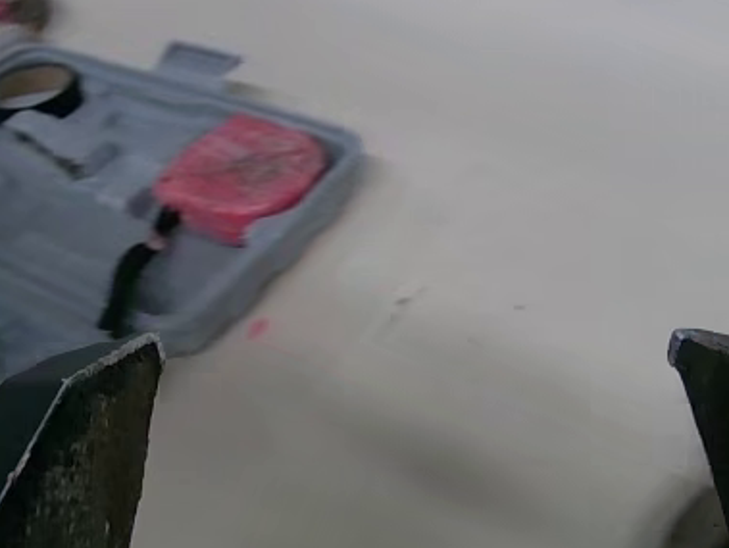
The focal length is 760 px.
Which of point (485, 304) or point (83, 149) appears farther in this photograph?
point (83, 149)

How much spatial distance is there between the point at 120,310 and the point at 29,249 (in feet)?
0.206

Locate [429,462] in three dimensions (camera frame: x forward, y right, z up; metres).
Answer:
(0.206, 0.018, -0.052)

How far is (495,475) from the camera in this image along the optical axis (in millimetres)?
200

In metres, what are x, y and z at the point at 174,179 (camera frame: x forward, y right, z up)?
(0.283, -0.072, 0.036)

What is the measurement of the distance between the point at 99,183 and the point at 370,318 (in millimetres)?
133

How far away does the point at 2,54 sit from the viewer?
1.209 ft

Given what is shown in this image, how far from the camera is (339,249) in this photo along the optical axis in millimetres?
275

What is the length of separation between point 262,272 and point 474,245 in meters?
0.077

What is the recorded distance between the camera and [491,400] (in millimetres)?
220

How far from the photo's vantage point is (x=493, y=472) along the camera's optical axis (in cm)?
20.1

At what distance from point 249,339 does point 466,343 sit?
2.76 inches

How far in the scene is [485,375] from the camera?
0.227 metres

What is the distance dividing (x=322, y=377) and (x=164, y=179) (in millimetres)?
108

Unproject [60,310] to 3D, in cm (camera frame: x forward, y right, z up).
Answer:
(23.5, -9.7, -1.1)

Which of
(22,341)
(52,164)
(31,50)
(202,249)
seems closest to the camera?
(22,341)

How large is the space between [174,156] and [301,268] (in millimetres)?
86

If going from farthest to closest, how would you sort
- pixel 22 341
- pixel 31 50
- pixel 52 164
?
pixel 31 50 > pixel 52 164 > pixel 22 341

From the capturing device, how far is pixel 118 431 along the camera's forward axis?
8.3 cm

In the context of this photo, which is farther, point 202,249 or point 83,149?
point 83,149

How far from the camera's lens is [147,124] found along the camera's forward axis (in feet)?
1.101

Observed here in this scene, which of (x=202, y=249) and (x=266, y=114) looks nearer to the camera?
(x=202, y=249)

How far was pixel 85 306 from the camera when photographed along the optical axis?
0.235 metres
